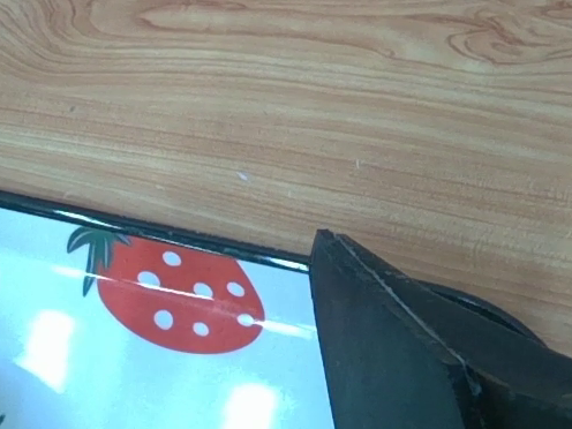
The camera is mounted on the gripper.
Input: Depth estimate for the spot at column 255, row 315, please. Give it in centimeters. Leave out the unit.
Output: 26.0
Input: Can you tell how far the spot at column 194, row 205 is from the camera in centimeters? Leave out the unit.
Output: 27.9
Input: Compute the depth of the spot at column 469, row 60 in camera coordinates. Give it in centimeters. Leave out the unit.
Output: 26.6
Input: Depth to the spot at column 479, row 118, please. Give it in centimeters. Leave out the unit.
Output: 26.1
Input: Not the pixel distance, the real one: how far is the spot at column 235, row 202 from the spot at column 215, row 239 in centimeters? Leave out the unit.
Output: 2.2
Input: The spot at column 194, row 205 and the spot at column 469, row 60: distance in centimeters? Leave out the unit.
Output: 10.9
